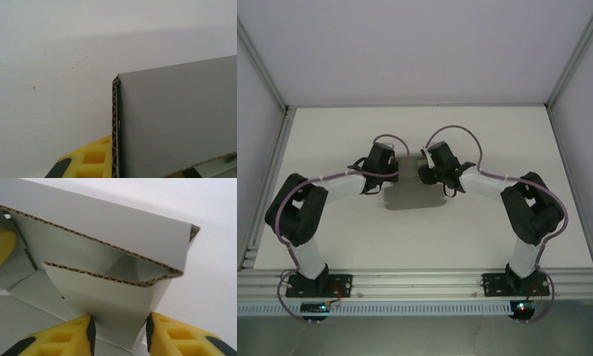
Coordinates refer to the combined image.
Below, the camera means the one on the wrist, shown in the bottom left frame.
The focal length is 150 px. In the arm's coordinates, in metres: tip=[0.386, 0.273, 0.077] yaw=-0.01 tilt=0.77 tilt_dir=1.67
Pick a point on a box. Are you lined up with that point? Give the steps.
Box: at (111, 300)
Spot straight below the gripper: (121, 321)
Error right in the picture ≈ -0.001 m
Error up in the picture ≈ 0.011 m
Picture right, in the arm's axes = (cos(yaw), sin(yaw)) = (cos(-0.01), sin(-0.01)) = (1.000, -0.010)
Picture up, in the arm's axes = (-sin(yaw), cos(yaw)) = (0.010, 1.000)
Move = error right · picture right + error up · picture up = -0.001 · (1.000, -0.010) + 0.011 · (0.010, 1.000) = (-0.001, 0.011) m
Target = tip + move = (0.386, 0.273) + (-0.001, 0.011) = (0.385, 0.284) m
Length of the move = √((-0.001)² + 0.011²) = 0.011 m
Lined up (within 0.02 m)? 0.011 < 0.02, so yes
